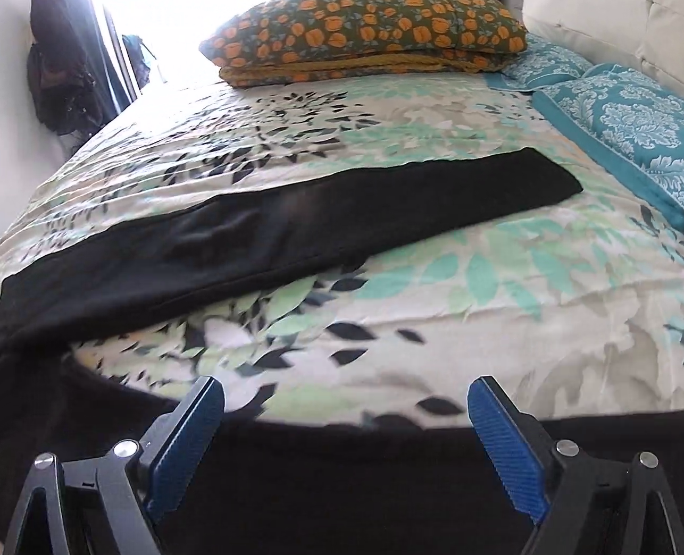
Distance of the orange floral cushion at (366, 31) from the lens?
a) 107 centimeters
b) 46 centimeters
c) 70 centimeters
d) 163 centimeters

c) 70 centimeters

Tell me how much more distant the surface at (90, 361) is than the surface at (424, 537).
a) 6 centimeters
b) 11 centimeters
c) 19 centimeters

b) 11 centimeters

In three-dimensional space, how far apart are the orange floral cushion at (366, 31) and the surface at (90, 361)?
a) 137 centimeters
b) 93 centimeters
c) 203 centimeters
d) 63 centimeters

b) 93 centimeters

